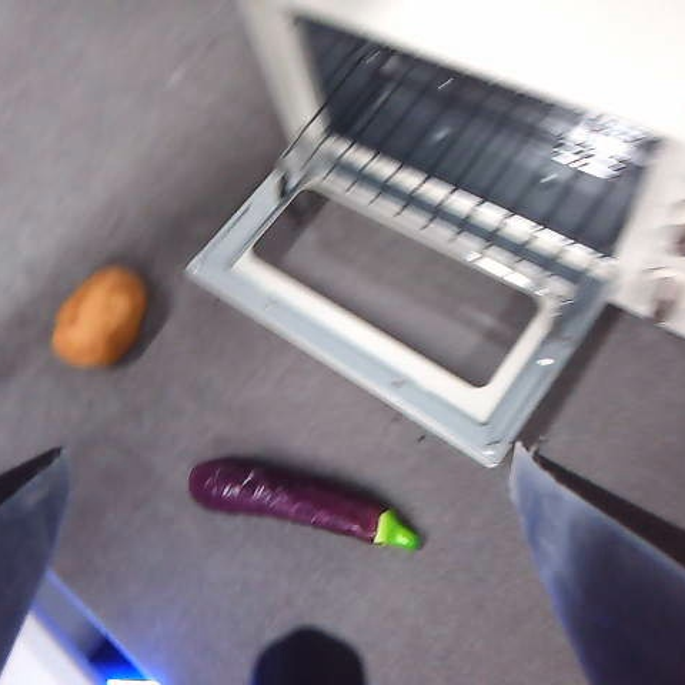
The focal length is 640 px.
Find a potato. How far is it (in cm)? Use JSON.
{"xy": [100, 316], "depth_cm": 53.6}
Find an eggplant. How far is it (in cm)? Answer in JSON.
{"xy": [296, 500], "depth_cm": 44.7}
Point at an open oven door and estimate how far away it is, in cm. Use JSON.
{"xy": [333, 334], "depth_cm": 48.8}
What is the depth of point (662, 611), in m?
0.087
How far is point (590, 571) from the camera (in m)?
0.102
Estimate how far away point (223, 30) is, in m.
0.712
